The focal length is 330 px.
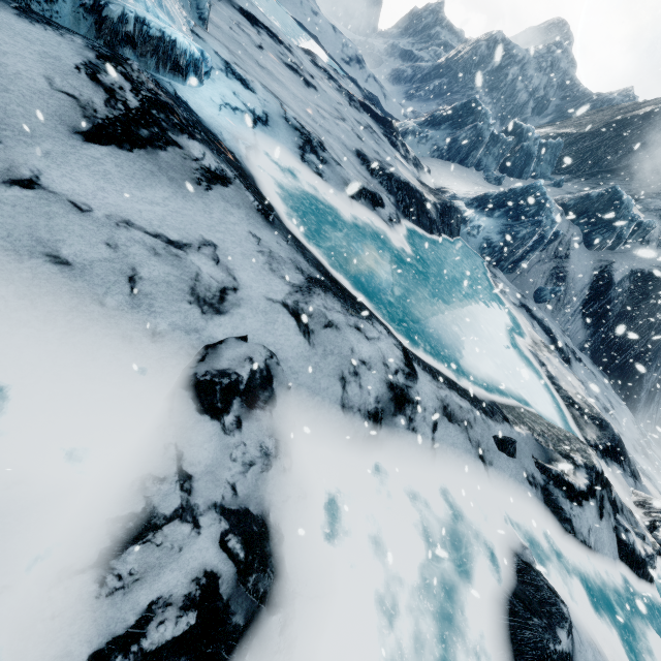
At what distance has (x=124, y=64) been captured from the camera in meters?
4.81

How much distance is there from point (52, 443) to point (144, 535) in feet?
3.44

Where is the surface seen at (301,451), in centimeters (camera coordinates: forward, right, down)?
(393, -35, 144)

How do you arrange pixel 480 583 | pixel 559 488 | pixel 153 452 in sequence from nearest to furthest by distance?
1. pixel 153 452
2. pixel 480 583
3. pixel 559 488

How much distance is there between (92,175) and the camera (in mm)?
3748

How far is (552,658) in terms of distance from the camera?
3.98 meters

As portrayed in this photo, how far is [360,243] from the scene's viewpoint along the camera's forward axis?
9.78 m

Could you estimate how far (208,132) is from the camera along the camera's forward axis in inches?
240

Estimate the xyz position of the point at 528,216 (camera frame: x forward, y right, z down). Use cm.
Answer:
(2573, 1540, -889)

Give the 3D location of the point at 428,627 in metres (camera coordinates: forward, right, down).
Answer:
(3.85, 1.14, 3.46)

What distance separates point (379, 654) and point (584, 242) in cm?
3520

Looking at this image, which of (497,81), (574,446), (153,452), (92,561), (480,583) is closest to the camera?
(92,561)

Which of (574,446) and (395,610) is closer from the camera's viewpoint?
(395,610)

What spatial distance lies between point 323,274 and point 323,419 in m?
2.90

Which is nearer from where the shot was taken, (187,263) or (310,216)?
(187,263)

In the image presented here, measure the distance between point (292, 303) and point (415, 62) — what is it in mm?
96546

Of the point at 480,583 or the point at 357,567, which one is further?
the point at 480,583

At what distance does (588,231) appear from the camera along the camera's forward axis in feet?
95.1

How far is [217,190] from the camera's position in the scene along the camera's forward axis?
5125 mm

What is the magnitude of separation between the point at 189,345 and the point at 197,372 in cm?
36

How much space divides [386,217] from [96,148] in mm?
9964

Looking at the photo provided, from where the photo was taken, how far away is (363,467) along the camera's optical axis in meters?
4.45

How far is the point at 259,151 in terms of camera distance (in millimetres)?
8297
